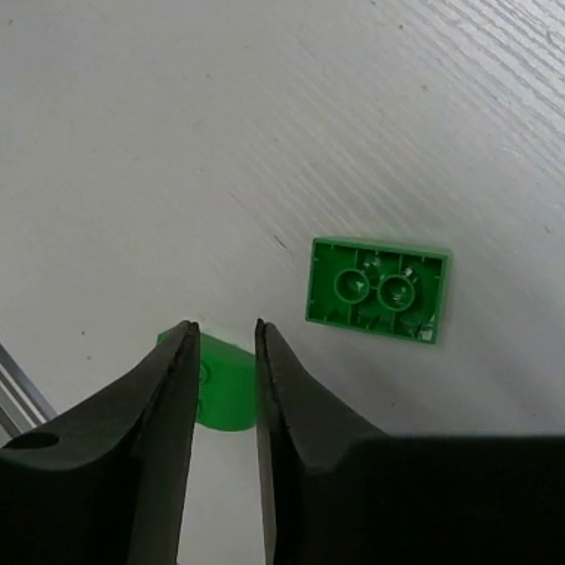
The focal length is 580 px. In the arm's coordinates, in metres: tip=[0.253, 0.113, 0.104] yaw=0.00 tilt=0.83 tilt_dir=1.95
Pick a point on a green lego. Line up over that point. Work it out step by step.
Green lego: at (371, 285)
Spot straight below the gripper: (306, 293)
Offset right in the picture ≈ 0.023 m
Offset up in the picture ≈ 0.004 m
Picture right, in the arm's axes = (cos(yaw), sin(yaw)) = (cos(0.00), sin(0.00)) = (1.000, 0.000)
Picture up, in the arm's axes = (-sin(yaw), cos(yaw)) = (0.000, 1.000)
Move = offset right × picture right + offset up × picture up = 0.023 × (1.000, 0.000) + 0.004 × (0.000, 1.000) = (0.023, 0.004) m
Target = tip + move = (0.253, 0.113) + (0.023, 0.004) = (0.276, 0.117) m
Distance to move = √(0.023² + 0.004²) = 0.023 m
Already lined up (within 0.02 m)? 0.023 ≥ 0.02, so no
